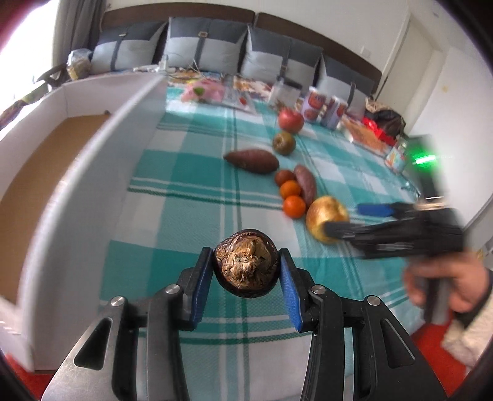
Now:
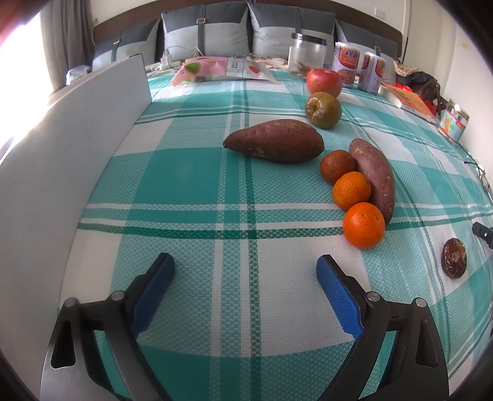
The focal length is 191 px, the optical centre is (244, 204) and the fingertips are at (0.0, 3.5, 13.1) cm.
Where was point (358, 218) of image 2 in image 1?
[290, 201]
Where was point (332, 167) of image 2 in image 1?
[281, 177]
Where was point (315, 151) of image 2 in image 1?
[273, 168]
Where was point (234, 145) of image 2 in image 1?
[229, 160]
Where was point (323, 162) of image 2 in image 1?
[277, 174]
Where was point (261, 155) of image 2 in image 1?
[244, 167]
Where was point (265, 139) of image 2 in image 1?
[247, 159]
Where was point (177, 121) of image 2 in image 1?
[190, 135]
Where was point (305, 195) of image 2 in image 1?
[265, 190]
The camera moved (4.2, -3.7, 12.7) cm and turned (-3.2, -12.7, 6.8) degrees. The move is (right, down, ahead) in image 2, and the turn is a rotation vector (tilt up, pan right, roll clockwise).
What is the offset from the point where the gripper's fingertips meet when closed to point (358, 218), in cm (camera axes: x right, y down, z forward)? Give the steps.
Match in image 1: (290, 201)
Lens distortion: noticeable, but triangulation still works here
With the camera's turn undone = (290, 201) rotated by (3.2, 12.7, -6.8) degrees = (337, 181)
Parallax in y = 181 - 218 = -37 px
Pixels from centre = 181 - 204 = -23 px
Depth = (focal length * move down - pixels from centre * move ahead) / parallax = (191 * (-3.7) - (-23) * 12.7) / (-37) = (-706.7 - (-292.1)) / (-37) = -414.6 / (-37) = 11.2 cm
Right of the camera ~ 7.7 cm
Down from the camera ~ 0.9 cm
From the fingertips = (right, down, depth) - fingertips = (7.7, 0.9, 11.2) - (0.0, 3.5, 13.1) = (7.7, -2.6, -1.9) cm
Between the fingers? no
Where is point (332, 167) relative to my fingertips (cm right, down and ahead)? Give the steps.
Match in image 1: (281, 177)
Lens distortion: too large to triangulate
Depth ~ 13.7 cm
Right of the camera ~ 6.9 cm
Down from the camera ~ -2.9 cm
From the fingertips = (right, down, depth) - fingertips = (6.9, -2.9, 13.7) - (0.0, 3.5, 13.1) = (6.9, -6.4, 0.6) cm
Between the fingers? no
